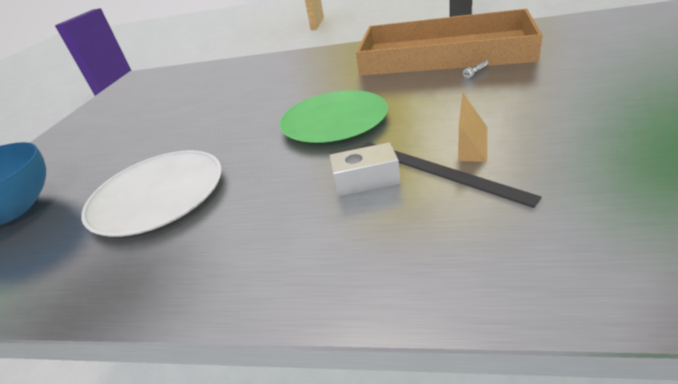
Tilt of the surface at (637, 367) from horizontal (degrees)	90
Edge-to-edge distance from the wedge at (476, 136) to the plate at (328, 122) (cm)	10.0
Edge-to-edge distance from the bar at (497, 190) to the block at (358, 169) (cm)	0.7
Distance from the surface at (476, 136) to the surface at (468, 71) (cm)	20.5
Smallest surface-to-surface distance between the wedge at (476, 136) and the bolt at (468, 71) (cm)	14.7
